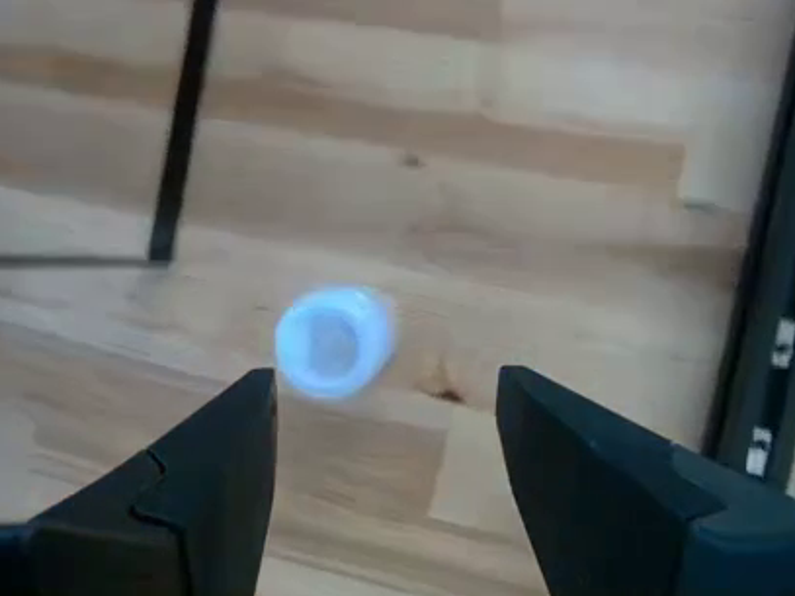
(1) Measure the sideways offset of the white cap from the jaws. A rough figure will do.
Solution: Left 1 centimeter.
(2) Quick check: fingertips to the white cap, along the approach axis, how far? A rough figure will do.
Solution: Roughly 7 centimeters.
